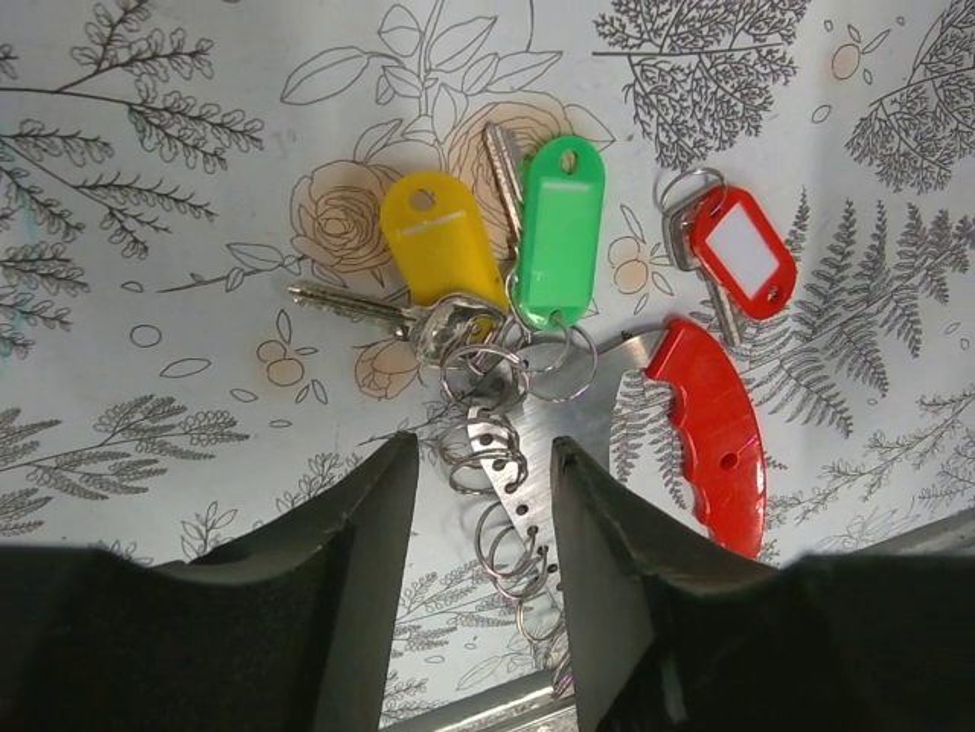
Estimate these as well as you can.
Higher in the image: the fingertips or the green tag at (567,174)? the green tag at (567,174)
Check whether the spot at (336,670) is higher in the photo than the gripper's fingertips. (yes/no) no
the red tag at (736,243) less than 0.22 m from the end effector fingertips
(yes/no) yes
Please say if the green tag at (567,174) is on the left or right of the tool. right
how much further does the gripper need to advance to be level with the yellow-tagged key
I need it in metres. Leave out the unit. 0.030
